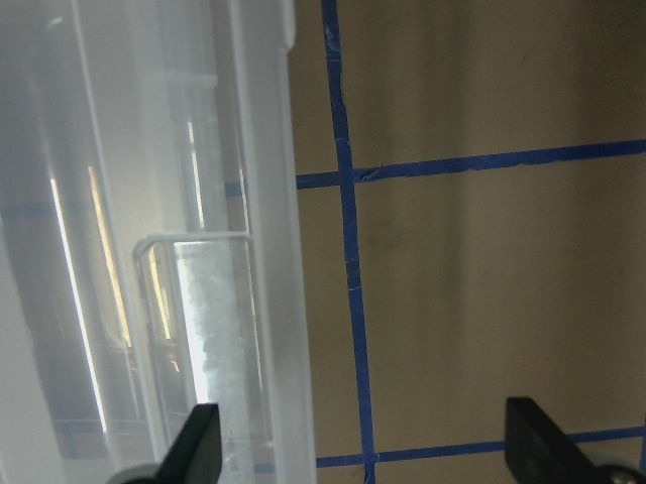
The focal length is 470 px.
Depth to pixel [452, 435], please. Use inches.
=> Around 16 inches
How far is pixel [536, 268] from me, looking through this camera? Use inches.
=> Around 14 inches
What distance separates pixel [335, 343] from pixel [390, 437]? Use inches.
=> Around 4 inches
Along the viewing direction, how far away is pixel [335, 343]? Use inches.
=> Around 14 inches
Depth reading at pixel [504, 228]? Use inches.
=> Around 13 inches
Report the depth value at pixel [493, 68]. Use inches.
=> Around 12 inches
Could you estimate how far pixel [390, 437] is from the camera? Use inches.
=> Around 15 inches
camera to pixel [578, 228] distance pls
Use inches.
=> Around 13 inches
